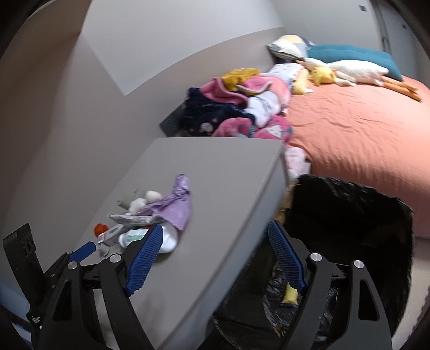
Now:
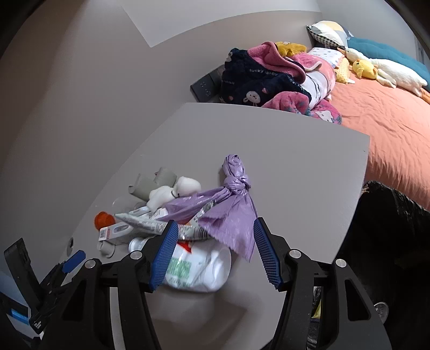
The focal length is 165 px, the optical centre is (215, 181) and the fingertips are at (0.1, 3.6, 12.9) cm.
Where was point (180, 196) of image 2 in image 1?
[149, 203]
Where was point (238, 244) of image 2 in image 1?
[179, 223]
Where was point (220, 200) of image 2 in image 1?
[170, 201]
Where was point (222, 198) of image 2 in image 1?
[171, 200]
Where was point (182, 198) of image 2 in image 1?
[150, 204]
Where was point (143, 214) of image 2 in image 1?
[127, 216]
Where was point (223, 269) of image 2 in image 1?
[171, 238]
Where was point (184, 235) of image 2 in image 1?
[149, 220]
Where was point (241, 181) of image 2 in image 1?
[183, 188]
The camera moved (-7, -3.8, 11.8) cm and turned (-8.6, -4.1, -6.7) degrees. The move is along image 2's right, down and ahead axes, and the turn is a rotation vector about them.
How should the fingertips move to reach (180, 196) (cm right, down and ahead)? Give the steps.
Same point in image 1: (149, 203)
Lens distortion: small
Corrected for the turn = (149, 203) rotated by (8.6, 4.1, 6.7) degrees = (162, 171)
Disparity in y = 171 - 196 = -25 px
Pixels from centre = 171 - 181 = -10 px
Depth = (focal length · move down - pixels from centre · move ahead) / disparity = (165 · (-3.8) - (-10) · 11.8) / (-25) = (-627 - (-118)) / (-25) = -509 / (-25) = 20.4 cm
Right of the camera ≈ -4.5 cm
Down from the camera ≈ 1.9 cm
From the fingertips = (right, down, depth) - fingertips = (-4.5, 1.9, 20.4) - (0.1, 3.6, 12.9) = (-4.6, -1.7, 7.5) cm
Would the fingertips close on that exact spot? no
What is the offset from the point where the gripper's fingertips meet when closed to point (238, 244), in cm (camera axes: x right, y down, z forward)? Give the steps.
Same point in image 1: (179, 223)
Lens distortion: too large to triangulate
Depth ≈ 13.0 cm
Right of the camera ≈ 1.9 cm
Down from the camera ≈ 5.3 cm
From the fingertips = (right, down, depth) - fingertips = (1.9, 5.3, 13.0) - (0.1, 3.6, 12.9) = (1.8, 1.7, 0.1) cm
Would the fingertips close on that exact spot? maybe
